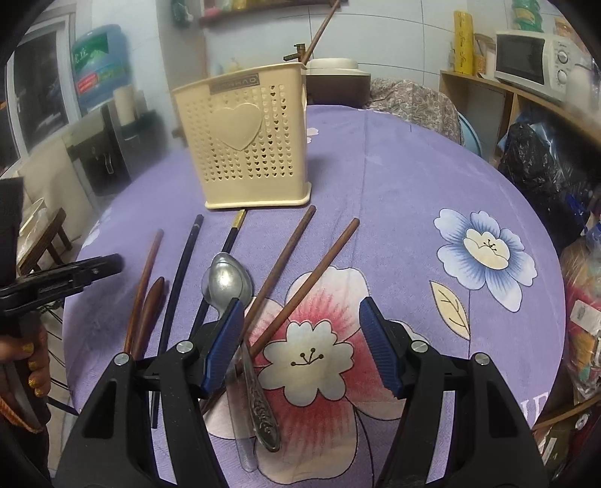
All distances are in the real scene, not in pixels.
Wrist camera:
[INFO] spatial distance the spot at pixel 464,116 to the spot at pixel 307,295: 56.4 in
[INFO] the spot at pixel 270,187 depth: 9.9 in
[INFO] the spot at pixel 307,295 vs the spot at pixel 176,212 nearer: The spot at pixel 307,295
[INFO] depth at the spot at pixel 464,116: 36.8 in
